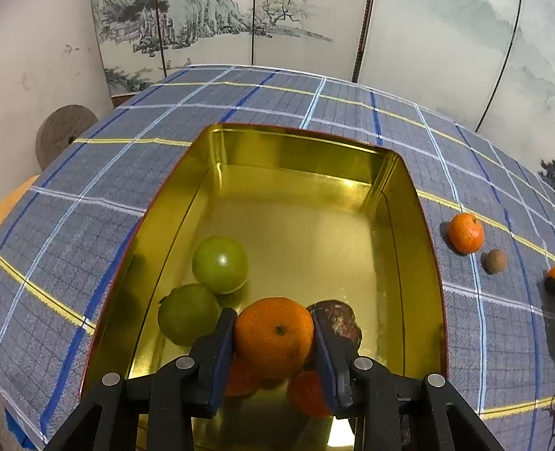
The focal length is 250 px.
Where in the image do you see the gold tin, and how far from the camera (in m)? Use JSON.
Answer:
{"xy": [300, 143], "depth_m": 0.215}

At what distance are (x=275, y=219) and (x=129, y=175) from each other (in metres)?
0.168

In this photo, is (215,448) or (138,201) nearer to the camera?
(215,448)

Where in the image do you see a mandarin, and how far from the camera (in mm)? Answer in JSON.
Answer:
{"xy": [274, 337], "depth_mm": 92}

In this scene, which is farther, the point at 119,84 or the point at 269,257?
the point at 119,84

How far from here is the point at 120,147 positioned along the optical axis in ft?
0.889

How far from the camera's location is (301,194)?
22.2cm

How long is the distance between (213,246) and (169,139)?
0.679 feet

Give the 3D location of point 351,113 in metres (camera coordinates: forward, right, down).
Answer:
(0.354, 0.115, -0.177)

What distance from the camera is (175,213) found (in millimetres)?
177

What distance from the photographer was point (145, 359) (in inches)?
4.87

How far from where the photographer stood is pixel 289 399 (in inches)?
4.67

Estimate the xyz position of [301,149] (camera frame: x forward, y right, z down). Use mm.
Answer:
(219, 22, -69)

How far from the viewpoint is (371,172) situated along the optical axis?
22.5 centimetres

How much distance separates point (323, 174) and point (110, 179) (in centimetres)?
22.8

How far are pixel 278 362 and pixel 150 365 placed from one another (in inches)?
3.57

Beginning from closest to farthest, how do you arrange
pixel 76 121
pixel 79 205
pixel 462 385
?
pixel 462 385 → pixel 79 205 → pixel 76 121

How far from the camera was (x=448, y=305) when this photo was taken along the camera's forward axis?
162mm

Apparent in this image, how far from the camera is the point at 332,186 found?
23.2cm
